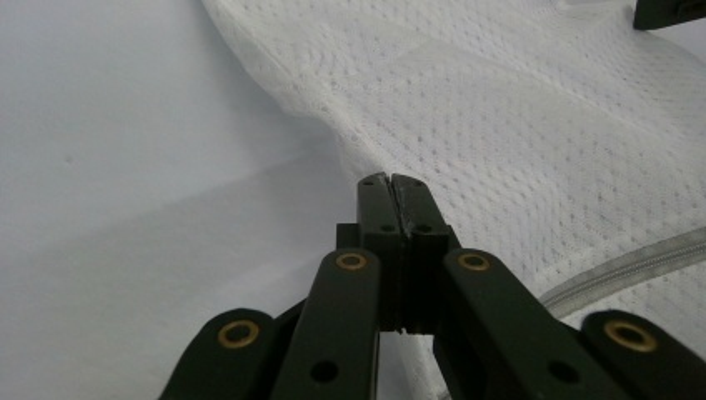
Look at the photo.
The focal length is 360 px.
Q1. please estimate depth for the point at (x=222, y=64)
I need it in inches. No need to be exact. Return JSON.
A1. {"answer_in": 6}

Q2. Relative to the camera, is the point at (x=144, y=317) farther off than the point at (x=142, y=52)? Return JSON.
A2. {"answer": false}

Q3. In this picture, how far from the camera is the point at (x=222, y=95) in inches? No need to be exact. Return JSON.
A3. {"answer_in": 6}

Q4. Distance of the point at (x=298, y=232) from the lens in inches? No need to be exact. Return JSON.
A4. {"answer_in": 5}

